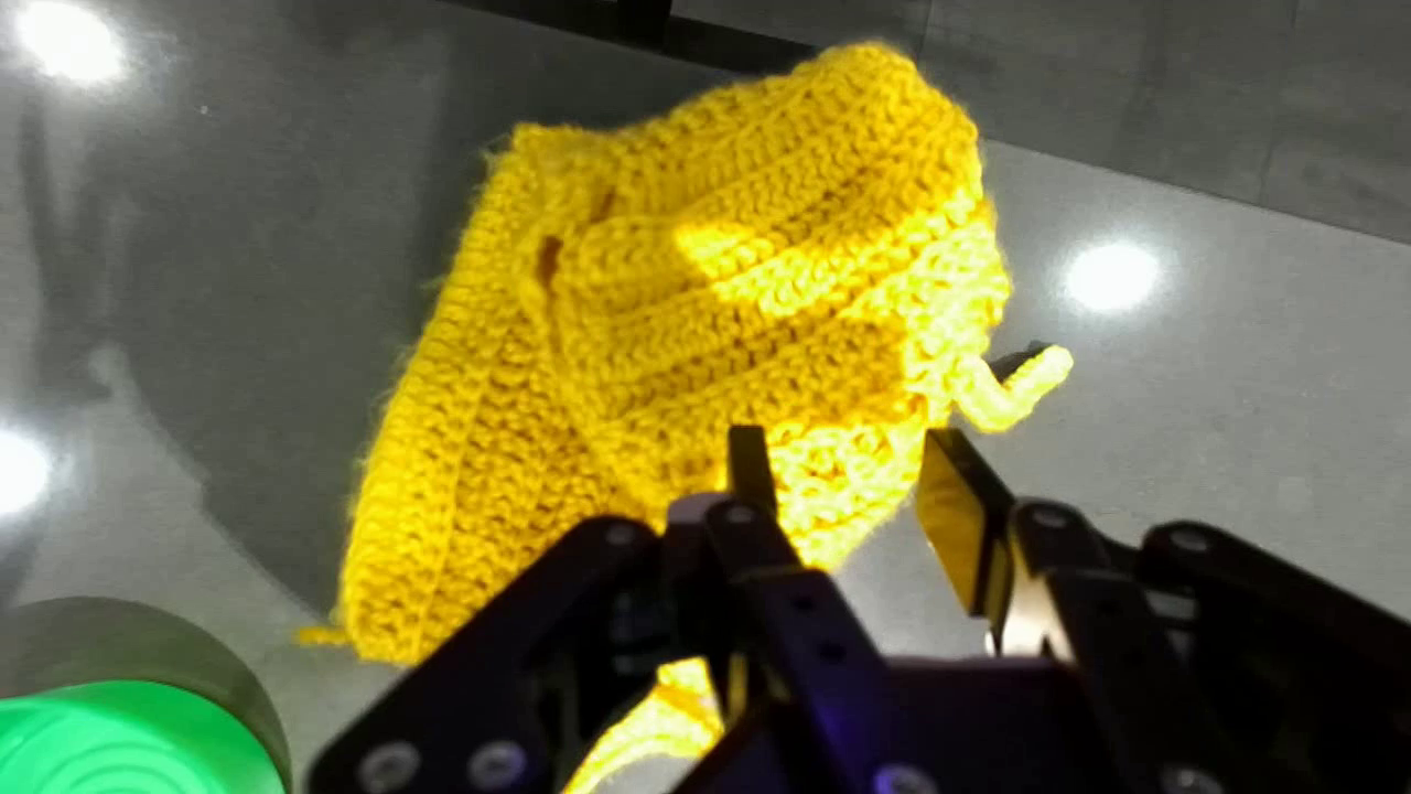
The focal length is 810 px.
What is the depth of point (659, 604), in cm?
11.7
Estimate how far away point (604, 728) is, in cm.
11.5
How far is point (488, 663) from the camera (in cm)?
9.2
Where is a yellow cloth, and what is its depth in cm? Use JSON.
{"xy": [707, 331], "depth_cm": 21.5}
